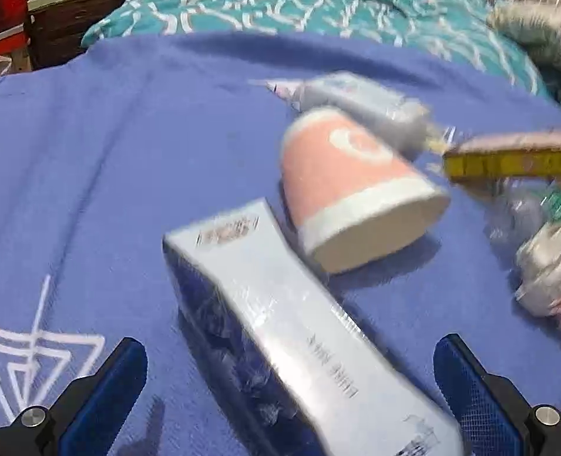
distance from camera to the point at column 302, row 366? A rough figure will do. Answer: 9 cm
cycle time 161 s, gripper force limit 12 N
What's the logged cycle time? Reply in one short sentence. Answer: The cycle time is 161 s.
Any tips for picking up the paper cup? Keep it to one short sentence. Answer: Grip it lightly so the thin paper wall doesn't get crushed.
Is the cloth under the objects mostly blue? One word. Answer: Yes
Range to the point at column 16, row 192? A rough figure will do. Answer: 21 cm
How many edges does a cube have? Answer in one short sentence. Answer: A cube has 12 edges.
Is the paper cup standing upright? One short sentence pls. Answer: No, it's lying on its side.
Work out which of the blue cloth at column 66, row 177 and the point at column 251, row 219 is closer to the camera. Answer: the point at column 251, row 219
